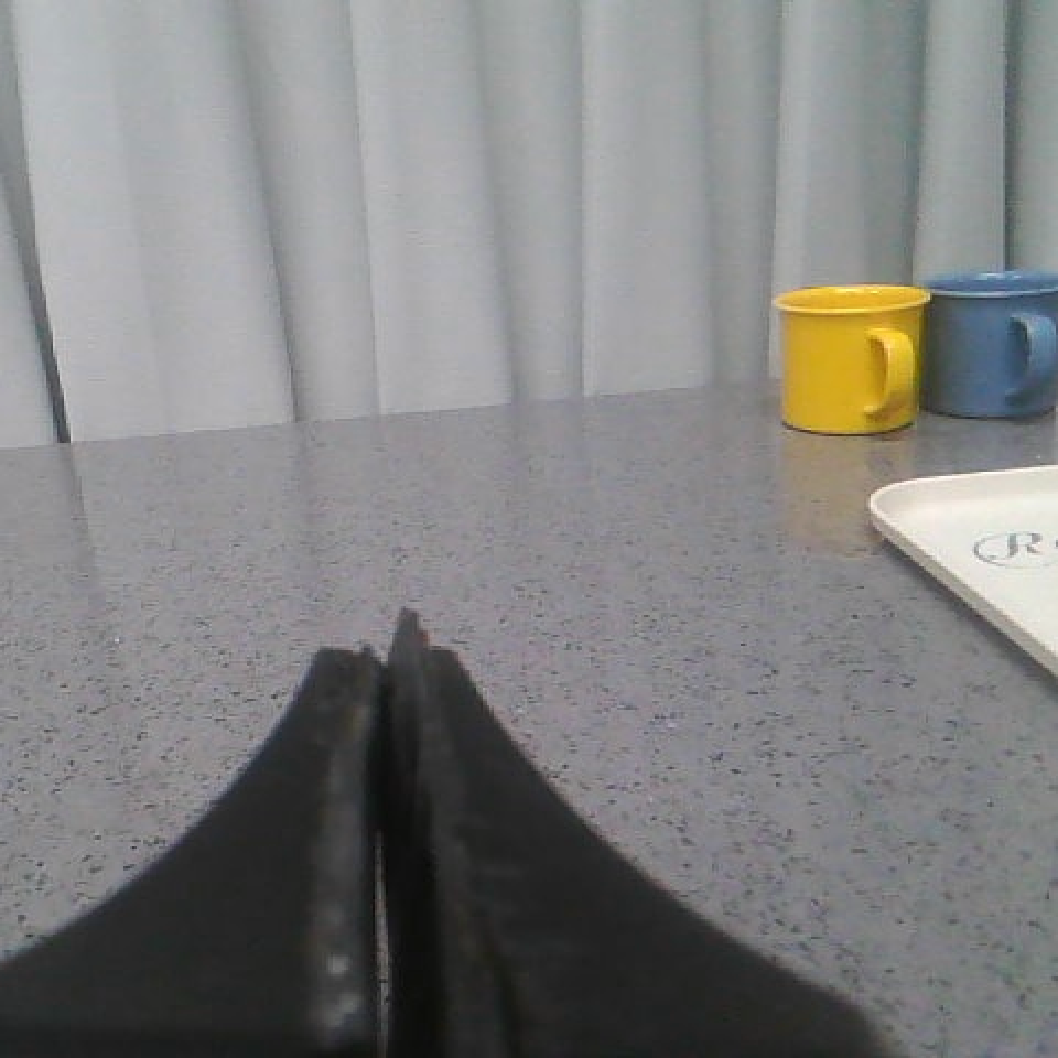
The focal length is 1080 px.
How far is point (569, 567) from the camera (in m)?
0.440
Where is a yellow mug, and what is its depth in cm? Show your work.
Position in the image: (851, 340)
Opposite edges: (783, 359), (918, 359)
Span in pixels = 918 - 783 = 135 px
Real span ≈ 6.7 cm
Depth = focal length · real span / span in pixels = 1080 · 6.7 / 135 = 53.6 cm
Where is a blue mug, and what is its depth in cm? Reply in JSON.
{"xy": [992, 347], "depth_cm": 55.8}
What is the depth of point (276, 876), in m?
0.069
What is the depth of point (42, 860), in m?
0.286
